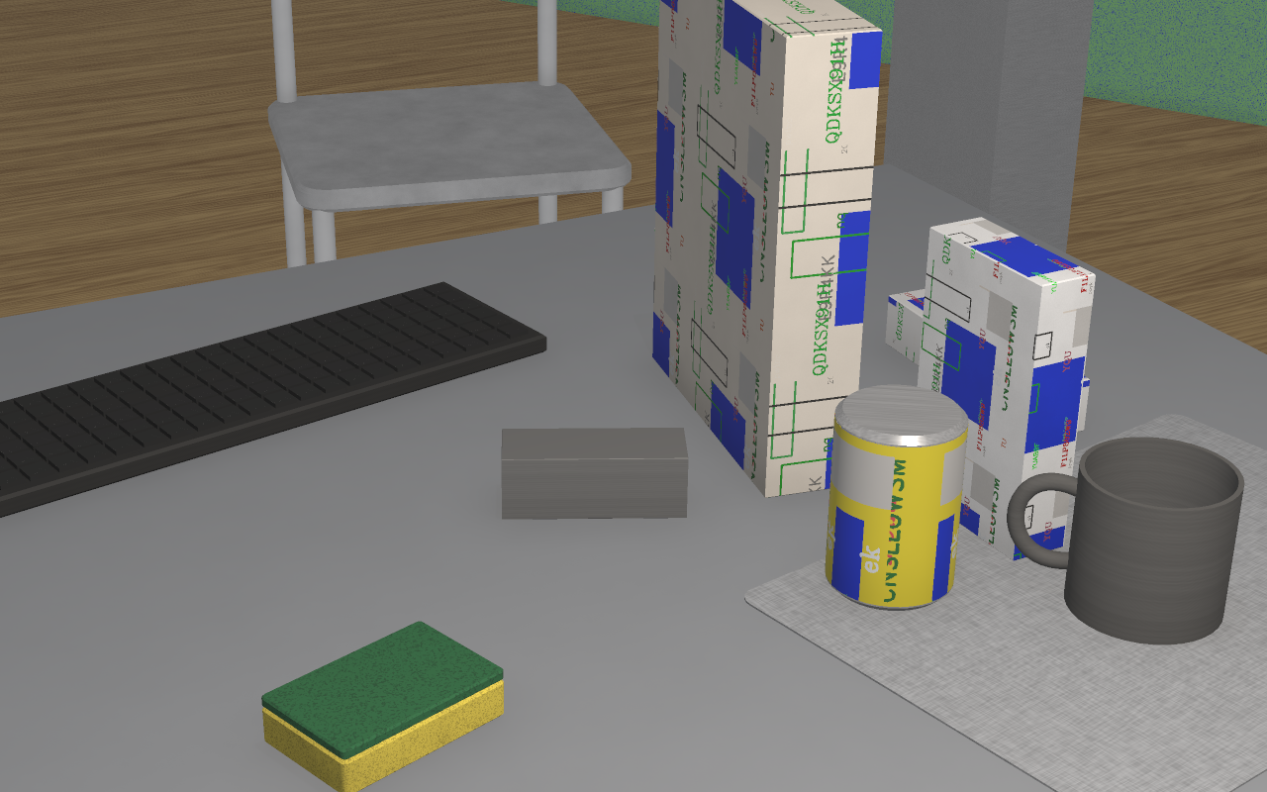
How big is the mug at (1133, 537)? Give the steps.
Physical size ≈ 12.4 cm
Edge pixels: (1007, 517), (1232, 553)
Size in the image = √((1232 − 1007)² + (553 − 517)²) = 228 px
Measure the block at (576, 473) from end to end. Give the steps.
Physical size ≈ 11.2 cm
Edge pixels: (502, 474), (687, 472)
Size in the image = √((687 − 502)² + (474 − 472)²) = 185 px
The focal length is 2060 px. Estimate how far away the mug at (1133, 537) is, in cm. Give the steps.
Distance from the camera = focal length × physical size ÷ size in the image = 2060 × 12.4 ÷ 228 = 112.0 cm
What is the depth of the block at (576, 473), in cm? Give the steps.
Distance from the camera = focal length × physical size ÷ size in the image = 2060 × 11.2 ÷ 185 = 124.7 cm
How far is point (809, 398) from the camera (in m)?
1.26
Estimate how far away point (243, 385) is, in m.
1.39
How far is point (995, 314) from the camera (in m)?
1.18
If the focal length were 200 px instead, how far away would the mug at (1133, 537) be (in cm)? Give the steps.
Distance from the camera = focal length × physical size ÷ size in the image = 200 × 12.4 ÷ 228 = 10.9 cm
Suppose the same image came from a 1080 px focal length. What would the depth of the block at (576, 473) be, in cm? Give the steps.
Distance from the camera = focal length × physical size ÷ size in the image = 1080 × 11.2 ÷ 185 = 65.4 cm
